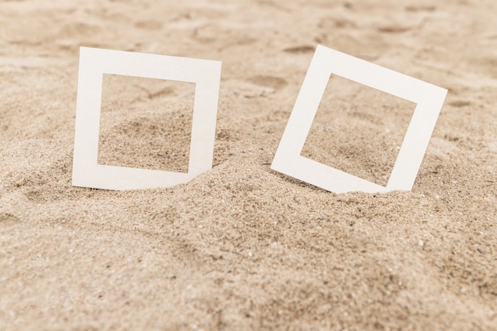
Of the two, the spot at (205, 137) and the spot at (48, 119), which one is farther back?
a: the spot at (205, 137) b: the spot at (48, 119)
b
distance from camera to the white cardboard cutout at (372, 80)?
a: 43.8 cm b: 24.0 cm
a
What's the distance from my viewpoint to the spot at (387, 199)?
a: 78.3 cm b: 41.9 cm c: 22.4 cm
b
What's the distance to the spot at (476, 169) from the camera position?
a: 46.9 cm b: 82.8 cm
a
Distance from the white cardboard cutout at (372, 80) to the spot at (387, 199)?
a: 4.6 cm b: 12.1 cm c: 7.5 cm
c
